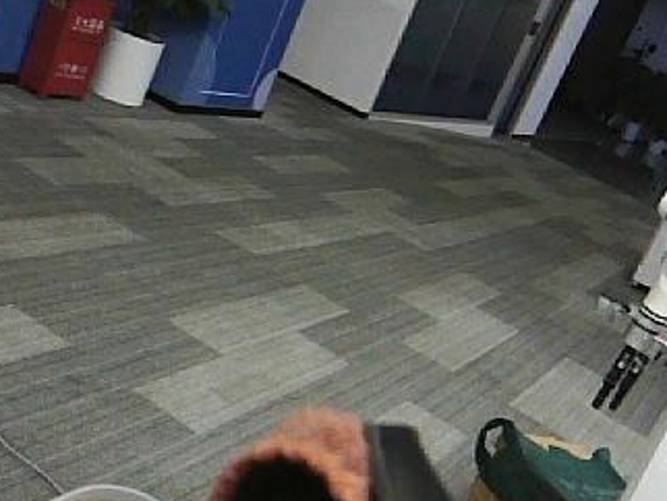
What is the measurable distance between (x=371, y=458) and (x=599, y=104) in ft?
26.25

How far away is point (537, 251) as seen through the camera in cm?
583.0

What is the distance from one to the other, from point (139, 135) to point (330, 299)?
1634mm

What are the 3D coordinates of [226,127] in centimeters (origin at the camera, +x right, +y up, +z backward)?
(-61.0, 70.6, -583.8)

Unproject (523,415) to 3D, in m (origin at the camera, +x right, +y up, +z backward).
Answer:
(0.673, -0.584, -3.632)

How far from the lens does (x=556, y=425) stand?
11.942 feet

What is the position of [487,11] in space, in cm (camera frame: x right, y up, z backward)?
(114.3, 177.3, -753.2)

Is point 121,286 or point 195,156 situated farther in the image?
point 195,156

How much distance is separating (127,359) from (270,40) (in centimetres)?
367.5

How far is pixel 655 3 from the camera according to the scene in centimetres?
745.1

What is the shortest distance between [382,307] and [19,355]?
170.7cm

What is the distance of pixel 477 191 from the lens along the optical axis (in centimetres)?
669.4

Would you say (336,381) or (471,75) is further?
(471,75)

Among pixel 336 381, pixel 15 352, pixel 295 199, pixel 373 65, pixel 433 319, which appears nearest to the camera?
pixel 15 352

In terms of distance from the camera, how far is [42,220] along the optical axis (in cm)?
362.6

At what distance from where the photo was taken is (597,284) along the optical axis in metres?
5.63

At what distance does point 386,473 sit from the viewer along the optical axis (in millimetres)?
103

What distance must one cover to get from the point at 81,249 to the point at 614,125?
521.4 centimetres

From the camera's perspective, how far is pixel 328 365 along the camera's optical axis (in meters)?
3.42

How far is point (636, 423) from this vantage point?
396.1 cm

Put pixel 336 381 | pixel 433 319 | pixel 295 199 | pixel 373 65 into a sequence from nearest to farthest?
pixel 336 381 < pixel 433 319 < pixel 295 199 < pixel 373 65

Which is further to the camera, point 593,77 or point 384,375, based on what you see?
point 593,77

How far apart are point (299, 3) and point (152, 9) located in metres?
1.14
